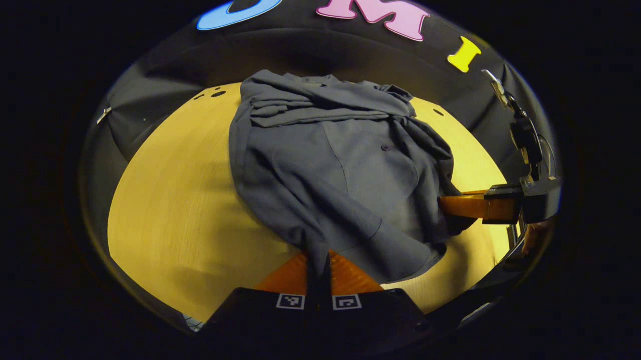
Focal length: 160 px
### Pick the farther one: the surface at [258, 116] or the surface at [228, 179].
The surface at [258, 116], it's more distant.

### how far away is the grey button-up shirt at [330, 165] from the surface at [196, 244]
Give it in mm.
202 mm

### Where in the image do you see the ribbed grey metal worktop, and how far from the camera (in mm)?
This photo doesn't show any ribbed grey metal worktop.

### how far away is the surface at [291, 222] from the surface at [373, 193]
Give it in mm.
Around 103 mm, point to point.

